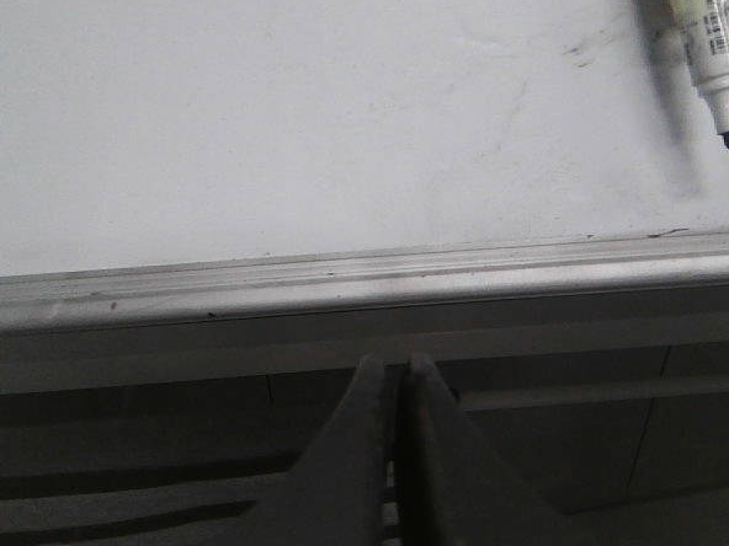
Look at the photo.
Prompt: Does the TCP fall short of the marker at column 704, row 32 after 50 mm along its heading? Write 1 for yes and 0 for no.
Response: 1

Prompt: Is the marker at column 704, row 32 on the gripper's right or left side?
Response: right

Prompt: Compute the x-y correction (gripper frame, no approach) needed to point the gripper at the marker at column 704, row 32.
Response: 112 mm to the right; 60 mm up

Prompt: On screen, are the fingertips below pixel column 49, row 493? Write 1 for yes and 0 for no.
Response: 0

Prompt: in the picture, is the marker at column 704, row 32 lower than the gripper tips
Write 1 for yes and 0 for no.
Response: 0

